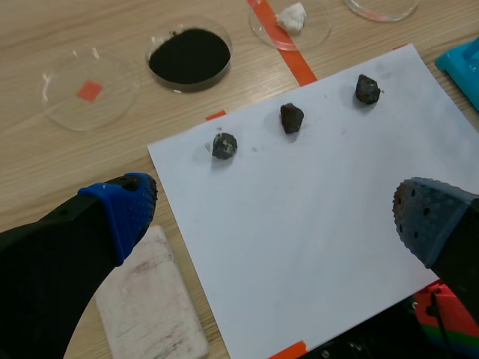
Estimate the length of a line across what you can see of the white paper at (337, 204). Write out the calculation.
Physical span ≈ 21.3 cm
Edges: (292, 89), (380, 311)
Apparent span = √((380 − 292)² + (311 − 89)²) = 239 px
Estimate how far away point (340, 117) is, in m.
0.285
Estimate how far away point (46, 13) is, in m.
0.319
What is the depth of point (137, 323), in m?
0.208
